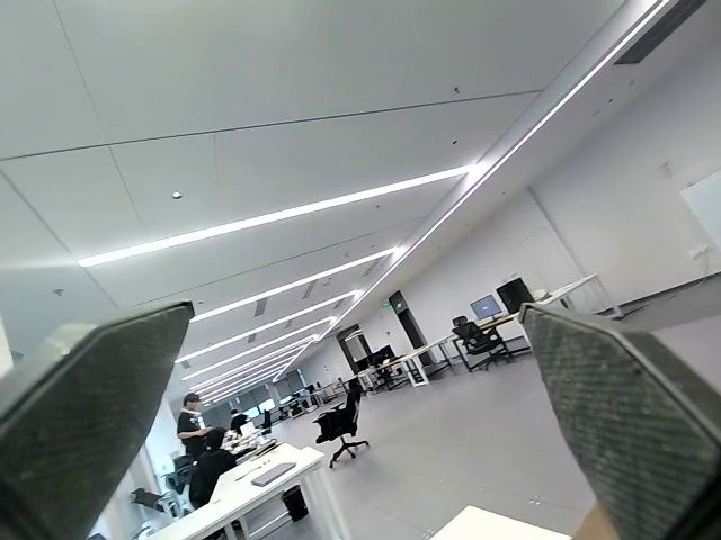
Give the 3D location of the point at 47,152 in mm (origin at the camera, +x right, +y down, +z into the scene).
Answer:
(-1592, -706, 1738)

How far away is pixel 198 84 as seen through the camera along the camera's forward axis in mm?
1797

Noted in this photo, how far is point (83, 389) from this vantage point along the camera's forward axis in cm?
5.8

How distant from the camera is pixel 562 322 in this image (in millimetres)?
75

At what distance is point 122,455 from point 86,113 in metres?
2.226

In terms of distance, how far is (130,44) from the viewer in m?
1.488

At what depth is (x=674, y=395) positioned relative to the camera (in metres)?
0.050

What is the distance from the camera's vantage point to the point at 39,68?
1.396 m

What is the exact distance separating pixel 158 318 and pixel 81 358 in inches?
0.90

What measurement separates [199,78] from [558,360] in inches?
86.70

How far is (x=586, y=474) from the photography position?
6.9 cm

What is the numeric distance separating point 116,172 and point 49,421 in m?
2.522

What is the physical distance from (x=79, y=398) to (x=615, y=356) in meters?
0.092

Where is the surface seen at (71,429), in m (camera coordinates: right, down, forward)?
(-0.047, 0.023, 0.056)

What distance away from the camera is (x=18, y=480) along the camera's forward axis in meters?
0.047

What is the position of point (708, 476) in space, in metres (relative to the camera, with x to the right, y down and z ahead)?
(0.046, 0.025, 0.044)

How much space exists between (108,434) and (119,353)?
15 millimetres

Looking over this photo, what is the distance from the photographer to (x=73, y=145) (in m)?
1.771
